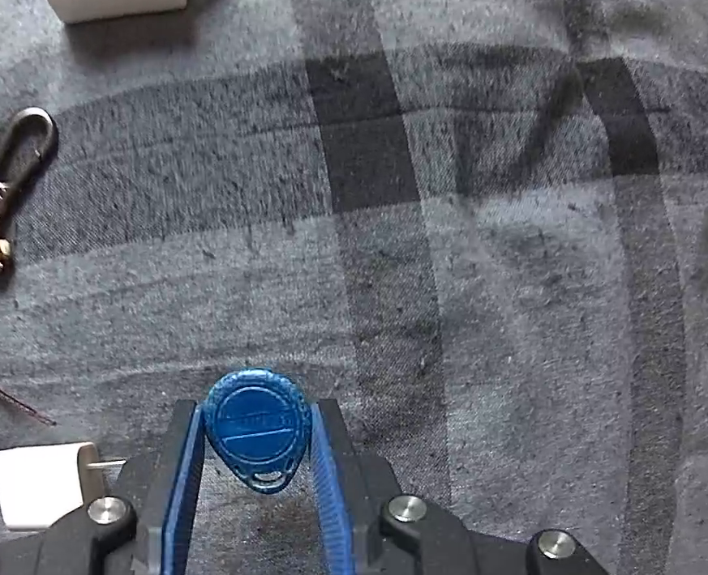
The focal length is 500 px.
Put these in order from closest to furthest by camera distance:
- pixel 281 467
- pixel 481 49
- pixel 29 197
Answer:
pixel 281 467 < pixel 29 197 < pixel 481 49

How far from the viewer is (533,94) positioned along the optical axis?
16.6cm

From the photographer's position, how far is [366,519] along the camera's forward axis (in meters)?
0.08

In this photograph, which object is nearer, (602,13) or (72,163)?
(72,163)

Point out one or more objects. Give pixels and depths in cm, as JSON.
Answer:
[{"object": "grey plaid bedsheet", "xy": [550, 227], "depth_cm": 16.4}]

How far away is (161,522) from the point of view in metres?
0.07

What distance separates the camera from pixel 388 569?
0.226 feet

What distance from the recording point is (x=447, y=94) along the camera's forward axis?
0.523 ft

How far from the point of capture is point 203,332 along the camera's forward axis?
14.7 cm

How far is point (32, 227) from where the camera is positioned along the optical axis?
140 mm

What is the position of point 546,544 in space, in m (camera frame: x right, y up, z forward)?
(0.034, -0.042, 0.071)

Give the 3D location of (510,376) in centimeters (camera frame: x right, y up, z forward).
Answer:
(5.3, -2.9, 15.9)

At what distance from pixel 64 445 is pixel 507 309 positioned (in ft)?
0.50

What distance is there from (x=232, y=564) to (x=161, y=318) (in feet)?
0.28

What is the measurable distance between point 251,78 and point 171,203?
50 millimetres

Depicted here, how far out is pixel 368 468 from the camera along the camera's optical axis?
0.09m

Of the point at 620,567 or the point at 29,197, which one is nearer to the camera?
the point at 29,197

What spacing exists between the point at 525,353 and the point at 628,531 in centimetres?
9.8
